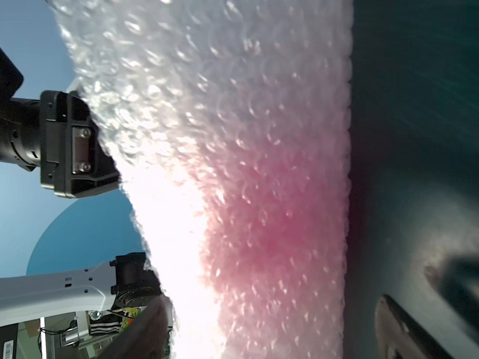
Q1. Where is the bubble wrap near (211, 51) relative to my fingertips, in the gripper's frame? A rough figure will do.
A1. Left by 2 cm, up by 9 cm, forward by 2 cm

